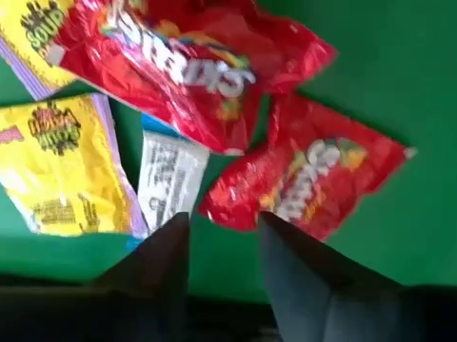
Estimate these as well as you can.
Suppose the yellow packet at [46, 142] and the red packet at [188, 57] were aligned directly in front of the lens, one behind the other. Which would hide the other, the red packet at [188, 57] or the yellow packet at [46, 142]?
The red packet
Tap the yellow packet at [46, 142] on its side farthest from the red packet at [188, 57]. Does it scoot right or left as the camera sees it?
Right
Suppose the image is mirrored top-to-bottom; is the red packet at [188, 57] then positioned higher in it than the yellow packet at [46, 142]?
No
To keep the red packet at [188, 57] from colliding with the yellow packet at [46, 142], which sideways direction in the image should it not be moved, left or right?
Left
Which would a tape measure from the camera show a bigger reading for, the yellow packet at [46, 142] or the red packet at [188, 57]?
The yellow packet
